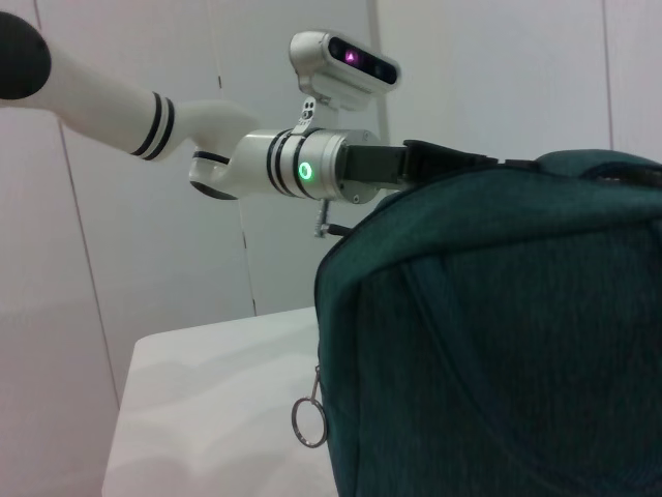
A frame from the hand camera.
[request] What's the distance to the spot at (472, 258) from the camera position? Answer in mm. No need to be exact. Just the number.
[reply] 262
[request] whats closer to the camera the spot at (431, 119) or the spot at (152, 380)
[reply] spot at (152, 380)
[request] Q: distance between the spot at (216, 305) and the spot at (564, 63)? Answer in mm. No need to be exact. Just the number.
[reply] 1043
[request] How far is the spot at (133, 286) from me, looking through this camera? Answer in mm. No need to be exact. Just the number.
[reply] 1525
